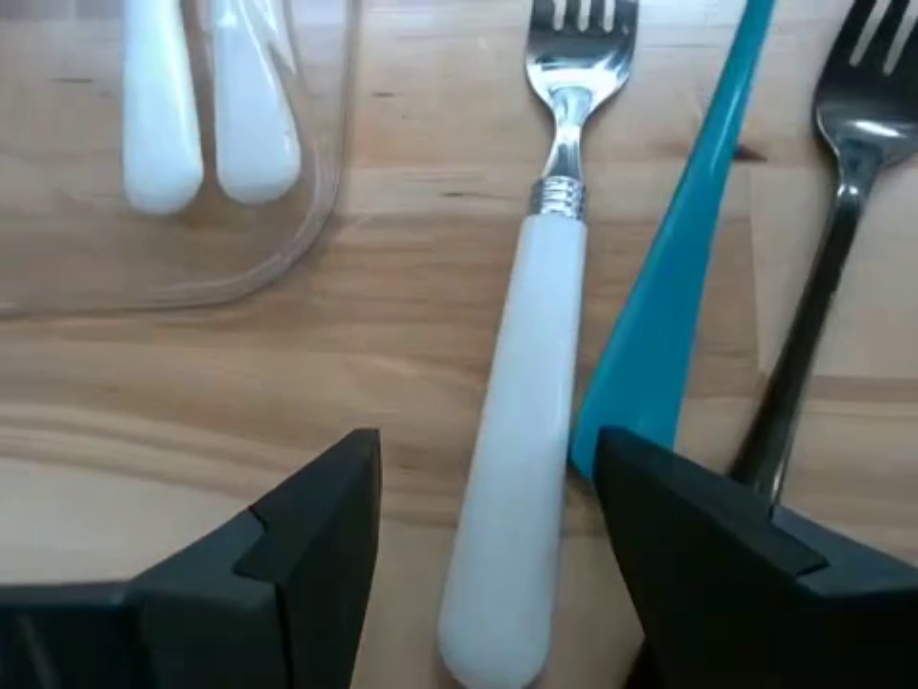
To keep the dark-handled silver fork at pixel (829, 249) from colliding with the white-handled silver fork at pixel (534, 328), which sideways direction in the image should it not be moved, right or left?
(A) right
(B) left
(B)
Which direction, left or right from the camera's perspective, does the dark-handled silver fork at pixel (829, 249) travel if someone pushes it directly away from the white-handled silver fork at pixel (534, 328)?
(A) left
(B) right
(B)
